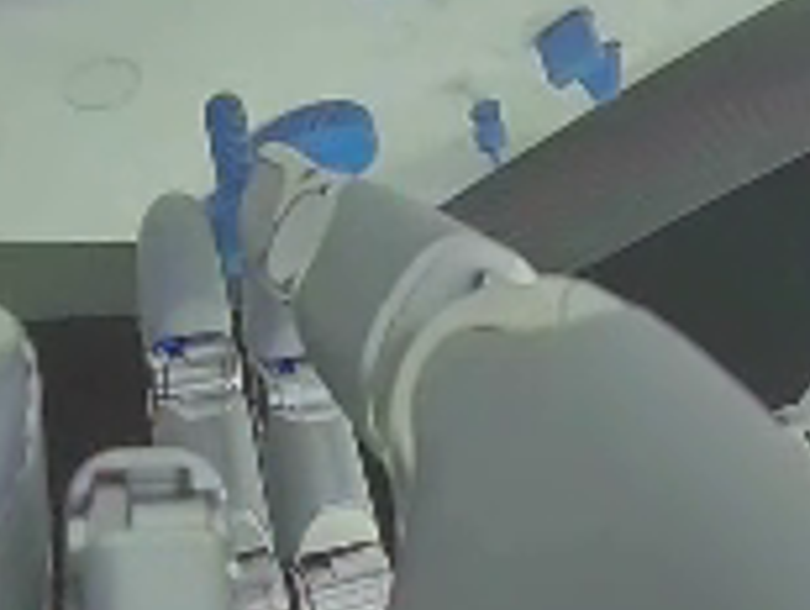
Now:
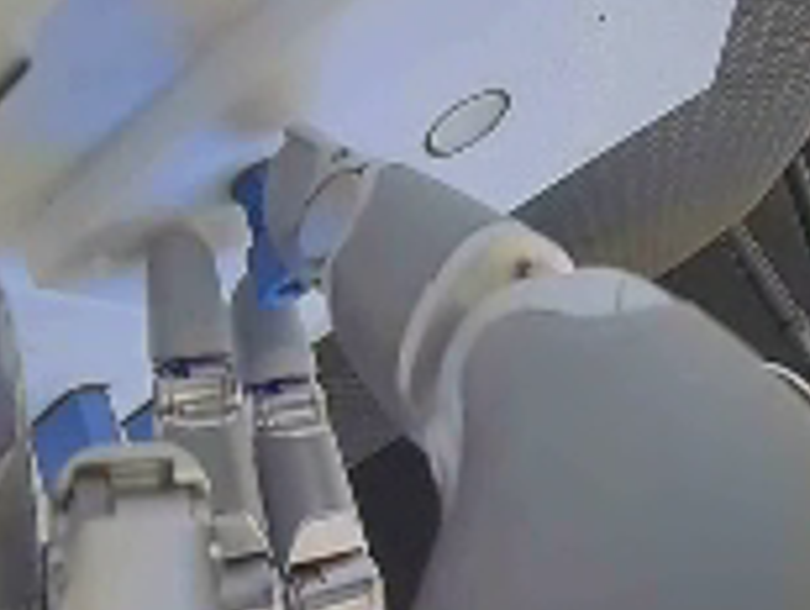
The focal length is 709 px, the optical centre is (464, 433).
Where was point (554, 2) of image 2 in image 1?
out of view
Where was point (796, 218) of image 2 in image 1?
out of view
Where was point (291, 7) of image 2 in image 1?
out of view
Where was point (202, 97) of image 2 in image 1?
out of view
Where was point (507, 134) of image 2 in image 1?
out of view
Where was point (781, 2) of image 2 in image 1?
out of view
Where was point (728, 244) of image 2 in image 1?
out of view
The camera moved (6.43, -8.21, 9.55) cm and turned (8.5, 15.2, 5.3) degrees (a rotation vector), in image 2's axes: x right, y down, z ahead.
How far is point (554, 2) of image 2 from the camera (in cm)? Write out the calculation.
In image 1: out of view, so can't triangulate
Depth ≈ 13.8 cm
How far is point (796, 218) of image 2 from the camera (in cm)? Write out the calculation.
In image 1: out of view, so can't triangulate
Depth ≈ 75.7 cm
